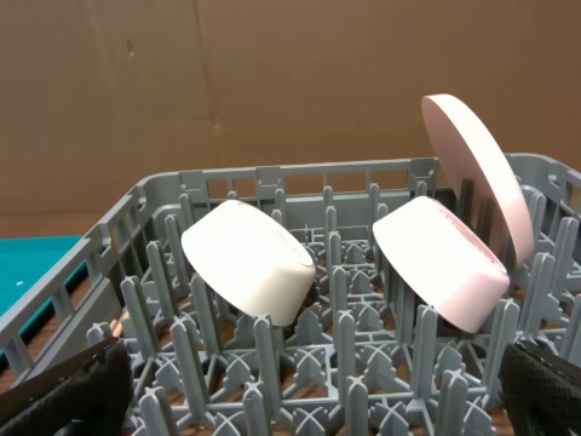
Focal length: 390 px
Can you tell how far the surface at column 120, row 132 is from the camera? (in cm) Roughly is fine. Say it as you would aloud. Sixty-one centimetres.
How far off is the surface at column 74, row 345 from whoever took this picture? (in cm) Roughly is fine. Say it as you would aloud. Thirty-one centimetres.
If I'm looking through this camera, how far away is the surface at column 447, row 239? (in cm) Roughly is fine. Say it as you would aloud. Twenty-eight centimetres.
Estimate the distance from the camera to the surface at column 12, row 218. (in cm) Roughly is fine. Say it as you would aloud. Sixty-seven centimetres.
